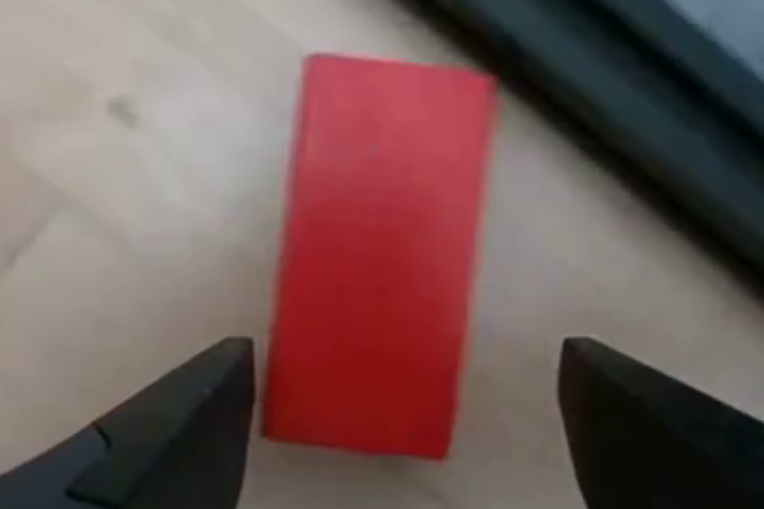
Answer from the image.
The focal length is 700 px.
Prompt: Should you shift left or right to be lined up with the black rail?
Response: right

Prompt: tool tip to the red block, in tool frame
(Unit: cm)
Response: Looks like 0.5 cm to the left, 1.8 cm up and 0.1 cm back.

